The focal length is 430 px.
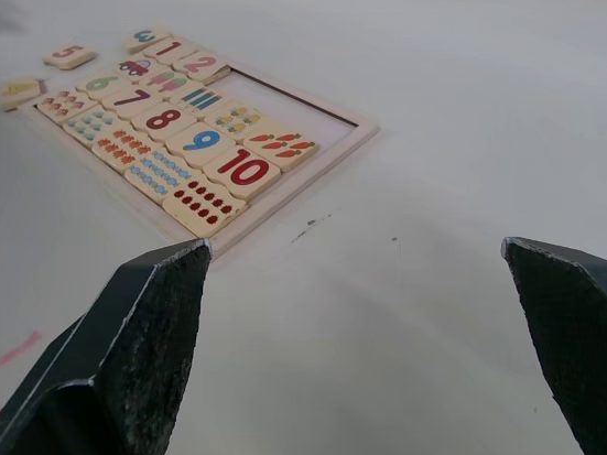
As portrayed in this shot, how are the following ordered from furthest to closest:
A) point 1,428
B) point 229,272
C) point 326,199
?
point 326,199
point 229,272
point 1,428

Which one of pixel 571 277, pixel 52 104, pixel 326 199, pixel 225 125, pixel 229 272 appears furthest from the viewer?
pixel 52 104

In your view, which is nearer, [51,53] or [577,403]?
[577,403]

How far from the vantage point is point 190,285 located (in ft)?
0.291

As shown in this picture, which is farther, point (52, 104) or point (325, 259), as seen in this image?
point (52, 104)

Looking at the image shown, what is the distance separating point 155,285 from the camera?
0.072 meters

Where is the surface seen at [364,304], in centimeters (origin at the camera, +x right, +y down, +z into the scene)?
(2.3, 3.0, 16.6)

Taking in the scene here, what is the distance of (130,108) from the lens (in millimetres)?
271

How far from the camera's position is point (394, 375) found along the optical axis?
0.477 feet

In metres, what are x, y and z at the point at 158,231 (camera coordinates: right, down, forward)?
(-0.067, 0.002, 0.202)

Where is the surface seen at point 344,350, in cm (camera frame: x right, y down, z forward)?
(1.5, 4.4, 15.4)

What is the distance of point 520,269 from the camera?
92mm

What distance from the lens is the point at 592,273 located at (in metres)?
0.071

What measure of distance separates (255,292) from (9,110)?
0.235 metres

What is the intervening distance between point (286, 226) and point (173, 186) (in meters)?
0.064

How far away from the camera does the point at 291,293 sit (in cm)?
17.3

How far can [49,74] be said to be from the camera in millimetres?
320

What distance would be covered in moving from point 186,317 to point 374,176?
150mm

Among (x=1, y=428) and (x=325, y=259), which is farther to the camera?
(x=325, y=259)

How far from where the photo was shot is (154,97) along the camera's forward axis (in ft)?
0.909

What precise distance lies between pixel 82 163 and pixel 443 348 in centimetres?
21.0

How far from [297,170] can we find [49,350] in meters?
0.172

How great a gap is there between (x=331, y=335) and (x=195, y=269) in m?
0.080
